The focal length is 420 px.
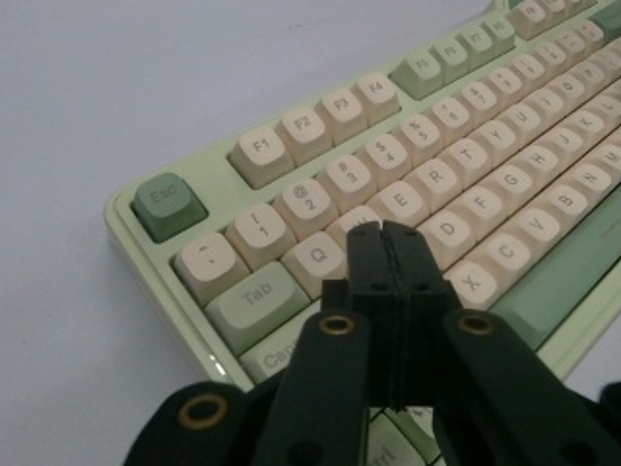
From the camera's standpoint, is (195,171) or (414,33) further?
(414,33)

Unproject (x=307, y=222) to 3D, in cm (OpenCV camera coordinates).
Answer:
(-0.1, -0.4, 14.2)

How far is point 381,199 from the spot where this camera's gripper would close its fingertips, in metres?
0.043

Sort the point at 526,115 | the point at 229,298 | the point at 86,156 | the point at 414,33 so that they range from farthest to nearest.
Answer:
the point at 414,33, the point at 86,156, the point at 526,115, the point at 229,298

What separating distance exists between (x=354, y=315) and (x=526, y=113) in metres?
0.155

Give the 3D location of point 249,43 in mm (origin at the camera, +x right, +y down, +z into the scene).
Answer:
(-36, -113, 254)

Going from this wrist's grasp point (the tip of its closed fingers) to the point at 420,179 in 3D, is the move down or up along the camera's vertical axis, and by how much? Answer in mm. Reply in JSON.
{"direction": "up", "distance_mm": 28}

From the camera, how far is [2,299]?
0.160 m

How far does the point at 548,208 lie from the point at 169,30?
234mm

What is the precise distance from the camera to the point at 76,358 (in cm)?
14.9

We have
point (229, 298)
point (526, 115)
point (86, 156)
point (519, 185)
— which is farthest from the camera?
point (86, 156)

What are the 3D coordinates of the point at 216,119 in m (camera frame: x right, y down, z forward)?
(-0.047, -0.058, 0.217)

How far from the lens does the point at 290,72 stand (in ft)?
0.786

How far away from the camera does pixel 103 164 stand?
0.199 meters

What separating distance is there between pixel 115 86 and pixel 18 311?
0.128m

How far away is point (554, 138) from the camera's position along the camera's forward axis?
0.566ft

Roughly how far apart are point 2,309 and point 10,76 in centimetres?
14.1

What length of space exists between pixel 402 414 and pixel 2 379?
5.16 inches

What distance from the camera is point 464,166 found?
0.527 ft

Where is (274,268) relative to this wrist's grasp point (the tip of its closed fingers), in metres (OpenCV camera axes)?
(-0.028, 0.004, 0.020)

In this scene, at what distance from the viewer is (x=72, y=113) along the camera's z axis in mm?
217

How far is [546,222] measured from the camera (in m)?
0.148

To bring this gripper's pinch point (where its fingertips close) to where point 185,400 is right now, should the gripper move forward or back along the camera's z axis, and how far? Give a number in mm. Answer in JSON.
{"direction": "back", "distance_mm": 54}

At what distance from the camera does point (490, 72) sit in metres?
0.198

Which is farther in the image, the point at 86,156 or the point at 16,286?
the point at 86,156

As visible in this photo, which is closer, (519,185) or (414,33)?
(519,185)

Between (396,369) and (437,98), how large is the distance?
14.8 centimetres
